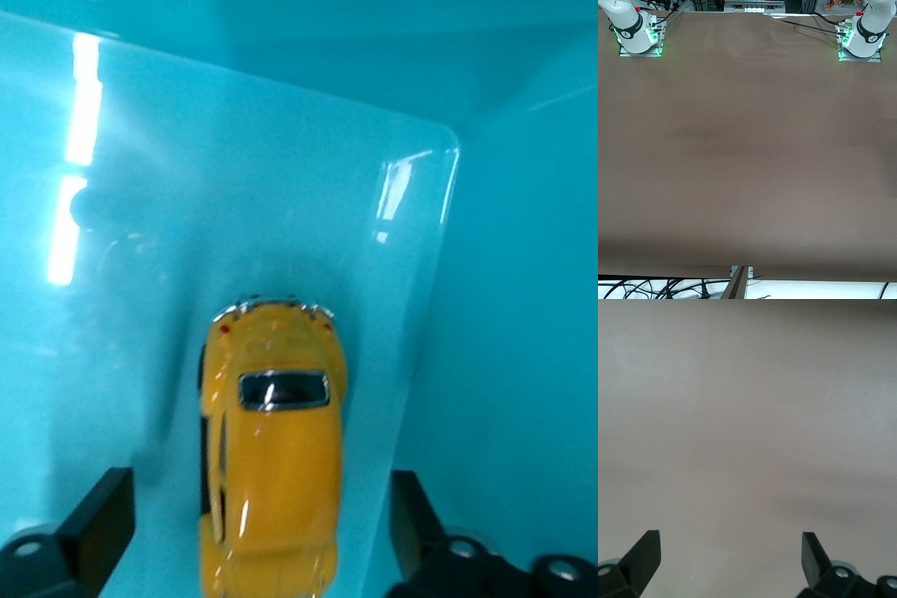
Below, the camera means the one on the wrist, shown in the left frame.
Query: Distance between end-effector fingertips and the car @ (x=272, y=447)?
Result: I estimate 45 millimeters.
